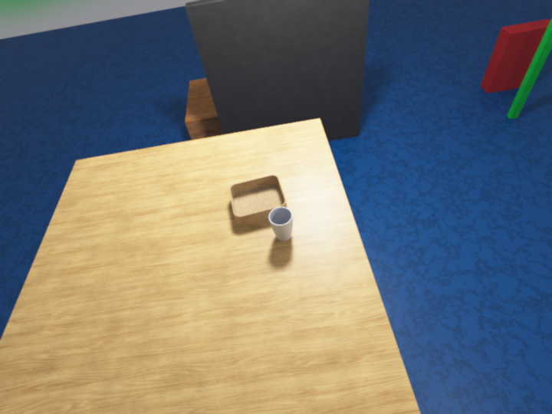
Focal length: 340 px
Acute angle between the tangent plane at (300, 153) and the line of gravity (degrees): 90°
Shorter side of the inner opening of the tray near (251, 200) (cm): 11.1 centimeters
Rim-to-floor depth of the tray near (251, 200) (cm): 3.3 centimeters
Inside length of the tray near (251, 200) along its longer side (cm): 12.7 centimeters
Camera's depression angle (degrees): 49°
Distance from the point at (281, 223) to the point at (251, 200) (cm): 12.7 centimeters
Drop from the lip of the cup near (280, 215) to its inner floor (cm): 6.9 centimeters
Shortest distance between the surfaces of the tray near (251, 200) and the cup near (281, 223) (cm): 3.3 centimeters
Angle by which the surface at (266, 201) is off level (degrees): 0°
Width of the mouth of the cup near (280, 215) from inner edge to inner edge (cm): 4.9 centimeters
